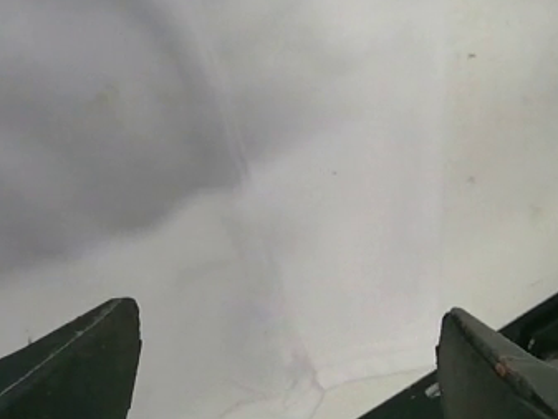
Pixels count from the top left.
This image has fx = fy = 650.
What's the z-distance of pixel (229,340) from the camera? Measure in cm.
About 23.8 cm
distance camera pixel (447,232)
Measure in cm.
About 28.0 cm
Please report the distance between the lens and pixel (297,63). Measure in cm.
About 21.3 cm
Checking: how far is pixel (447,232) from pixel (297,63)? Measure in cm.
About 11.1 cm
How far does pixel (542,312) sit from pixel (335,33)? Measure in cm.
About 21.1 cm
Find the distance between pixel (35,50) and the camera. Measure in cm.
About 17.2 cm
the depth at pixel (335,33)? Measure in cm.
About 21.7 cm
how far pixel (151,267) from pixel (35,50)
Measure in cm.
About 7.4 cm
